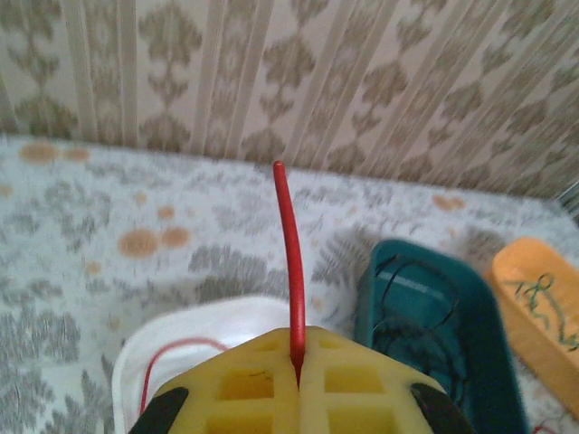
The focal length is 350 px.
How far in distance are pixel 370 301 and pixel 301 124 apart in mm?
281

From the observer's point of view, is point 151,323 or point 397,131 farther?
point 397,131

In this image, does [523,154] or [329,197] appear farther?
[523,154]

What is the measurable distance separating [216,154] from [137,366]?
1.054ft

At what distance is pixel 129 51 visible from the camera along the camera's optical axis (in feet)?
1.306

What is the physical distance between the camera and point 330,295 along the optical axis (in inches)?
16.79

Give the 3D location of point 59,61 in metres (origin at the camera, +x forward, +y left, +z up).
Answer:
(0.393, 0.263, 0.176)

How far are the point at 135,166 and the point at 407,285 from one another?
390 millimetres

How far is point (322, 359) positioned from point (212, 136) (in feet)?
1.548

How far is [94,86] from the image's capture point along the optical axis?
0.421m

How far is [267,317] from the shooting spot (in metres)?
0.330

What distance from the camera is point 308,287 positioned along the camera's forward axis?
424mm

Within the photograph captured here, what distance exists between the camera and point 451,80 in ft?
1.646

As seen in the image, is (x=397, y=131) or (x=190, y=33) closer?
(x=190, y=33)

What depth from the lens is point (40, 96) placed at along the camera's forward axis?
419 millimetres

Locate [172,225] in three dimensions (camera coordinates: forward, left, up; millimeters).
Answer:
(421, 144, -10)

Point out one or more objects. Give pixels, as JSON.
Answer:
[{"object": "red cable", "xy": [291, 253]}]

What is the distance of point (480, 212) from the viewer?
0.643 m
